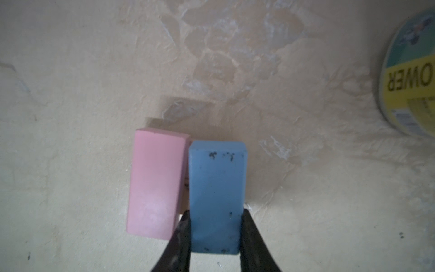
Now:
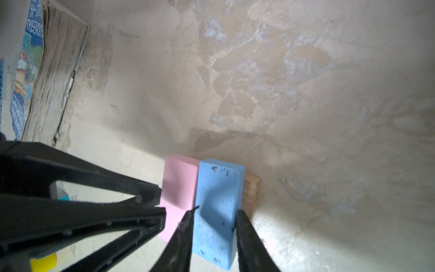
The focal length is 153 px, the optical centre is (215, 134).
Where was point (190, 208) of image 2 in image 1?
[178, 188]
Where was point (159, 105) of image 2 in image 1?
[102, 66]
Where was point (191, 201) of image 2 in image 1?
[178, 180]
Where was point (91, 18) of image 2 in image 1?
out of view
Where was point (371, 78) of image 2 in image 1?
[331, 47]
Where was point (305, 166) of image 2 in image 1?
[283, 128]
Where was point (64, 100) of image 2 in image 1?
out of view
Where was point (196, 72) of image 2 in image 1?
[160, 23]
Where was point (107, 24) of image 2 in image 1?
out of view
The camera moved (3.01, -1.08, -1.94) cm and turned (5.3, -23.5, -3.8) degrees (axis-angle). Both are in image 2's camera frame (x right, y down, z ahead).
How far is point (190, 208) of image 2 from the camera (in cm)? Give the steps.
In image 1: (178, 188)
Lens distortion: small, but non-square pixels can throw off triangulation
Depth by eye ≈ 10.7 cm
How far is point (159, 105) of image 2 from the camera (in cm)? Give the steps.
In image 1: (102, 66)
Lens distortion: small, but non-square pixels can throw off triangulation
Depth by eye ≈ 15.7 cm
